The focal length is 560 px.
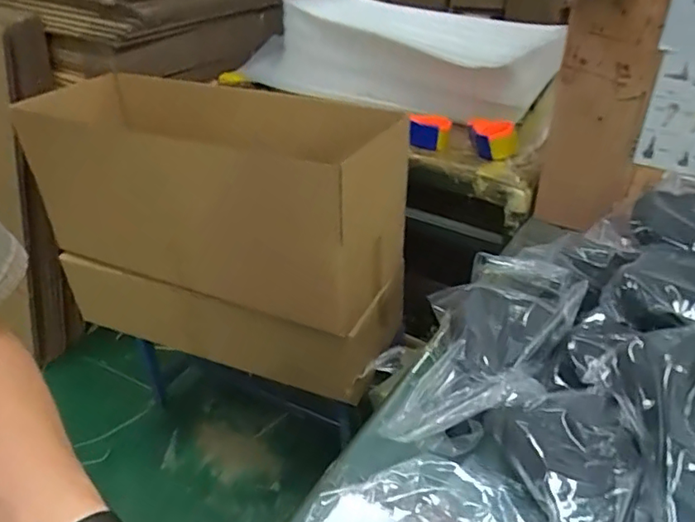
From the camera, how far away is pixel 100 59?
1464 mm

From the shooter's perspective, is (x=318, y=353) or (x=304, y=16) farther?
(x=304, y=16)

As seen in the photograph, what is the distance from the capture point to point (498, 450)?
2.382ft

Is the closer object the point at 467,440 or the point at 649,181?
the point at 467,440

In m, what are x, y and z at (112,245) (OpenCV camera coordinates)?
(-0.549, -0.037, 1.308)

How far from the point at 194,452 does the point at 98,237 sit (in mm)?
675

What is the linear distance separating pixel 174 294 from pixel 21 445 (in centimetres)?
96.5

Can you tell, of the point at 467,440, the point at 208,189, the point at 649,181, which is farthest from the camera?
the point at 208,189

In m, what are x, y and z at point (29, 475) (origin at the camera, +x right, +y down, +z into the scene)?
(-0.176, 0.119, 0.311)

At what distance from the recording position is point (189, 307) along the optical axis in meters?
1.265

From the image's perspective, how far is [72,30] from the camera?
59.03 inches

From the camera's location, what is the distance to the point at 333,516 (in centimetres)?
65.1

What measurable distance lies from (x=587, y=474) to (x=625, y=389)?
0.140 metres

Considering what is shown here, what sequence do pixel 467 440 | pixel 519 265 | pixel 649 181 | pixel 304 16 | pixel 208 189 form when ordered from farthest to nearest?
1. pixel 304 16
2. pixel 208 189
3. pixel 649 181
4. pixel 519 265
5. pixel 467 440

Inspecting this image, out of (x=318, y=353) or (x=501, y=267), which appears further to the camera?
(x=318, y=353)

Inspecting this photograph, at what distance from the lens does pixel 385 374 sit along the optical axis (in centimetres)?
118.6

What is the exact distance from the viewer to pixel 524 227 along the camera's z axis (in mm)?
1132

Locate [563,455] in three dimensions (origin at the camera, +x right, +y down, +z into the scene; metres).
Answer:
(0.244, 0.220, 0.631)

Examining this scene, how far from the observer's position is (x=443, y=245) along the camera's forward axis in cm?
137.5

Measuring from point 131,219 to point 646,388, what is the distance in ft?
3.583

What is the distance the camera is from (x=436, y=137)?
49.64 inches

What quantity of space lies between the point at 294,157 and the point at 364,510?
64.2 cm

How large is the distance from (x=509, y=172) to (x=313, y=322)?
0.506 meters
